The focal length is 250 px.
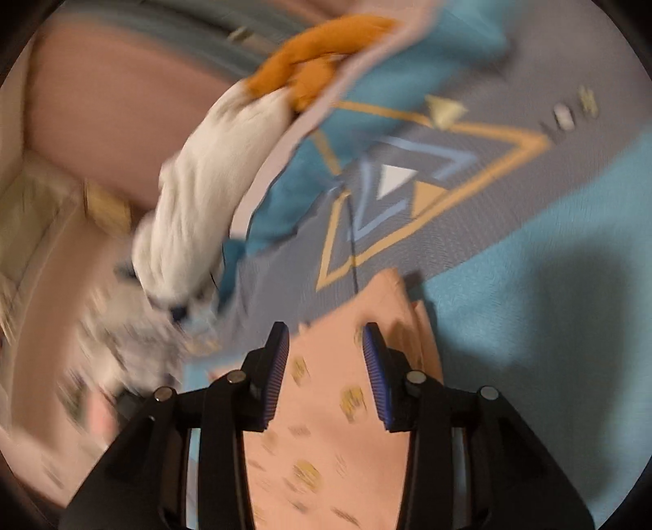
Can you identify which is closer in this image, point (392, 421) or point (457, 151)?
point (392, 421)

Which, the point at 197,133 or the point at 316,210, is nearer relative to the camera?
the point at 316,210

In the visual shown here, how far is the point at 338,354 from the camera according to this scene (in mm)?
192

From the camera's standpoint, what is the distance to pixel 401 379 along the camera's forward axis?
0.267ft

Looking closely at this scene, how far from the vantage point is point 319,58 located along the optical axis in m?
0.32

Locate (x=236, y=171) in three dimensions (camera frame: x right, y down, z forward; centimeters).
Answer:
(-15.4, -16.3, 39.0)

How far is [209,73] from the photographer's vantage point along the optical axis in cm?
71.6

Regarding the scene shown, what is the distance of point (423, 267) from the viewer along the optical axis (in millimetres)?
174

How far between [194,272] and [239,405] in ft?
1.55

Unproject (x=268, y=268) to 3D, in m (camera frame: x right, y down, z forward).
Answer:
(-0.092, 0.003, 0.391)

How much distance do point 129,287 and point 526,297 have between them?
1.46 m

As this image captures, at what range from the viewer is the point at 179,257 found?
428 millimetres

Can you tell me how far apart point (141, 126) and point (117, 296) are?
88.8 cm

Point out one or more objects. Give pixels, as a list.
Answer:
- shelf (36,204)

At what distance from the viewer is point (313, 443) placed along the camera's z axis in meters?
0.17

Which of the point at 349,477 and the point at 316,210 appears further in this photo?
the point at 316,210

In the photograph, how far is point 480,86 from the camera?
0.507 ft

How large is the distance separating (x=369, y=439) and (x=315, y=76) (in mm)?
486
